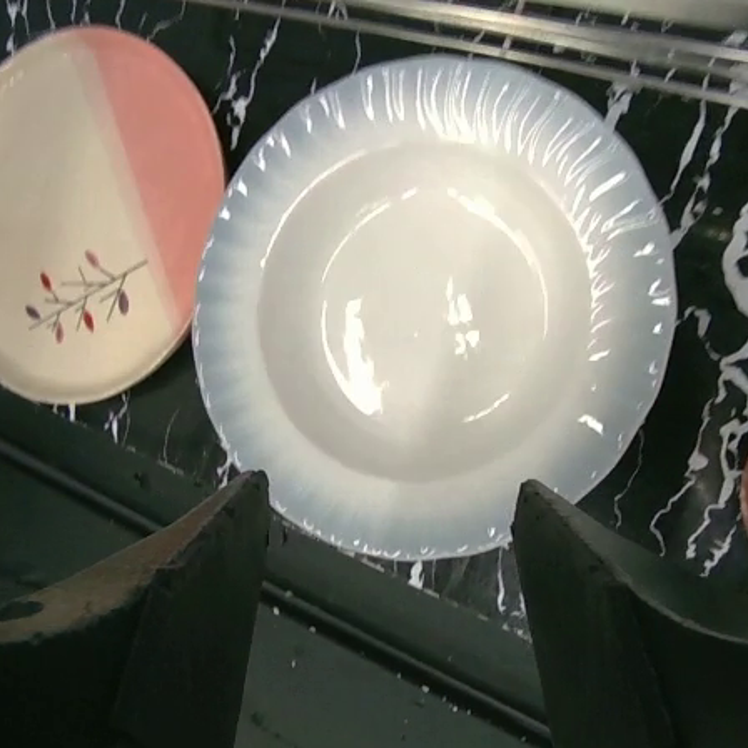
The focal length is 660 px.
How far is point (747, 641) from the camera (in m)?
0.053
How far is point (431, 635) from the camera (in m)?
0.313
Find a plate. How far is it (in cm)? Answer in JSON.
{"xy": [438, 308], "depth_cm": 28.8}
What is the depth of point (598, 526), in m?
0.112
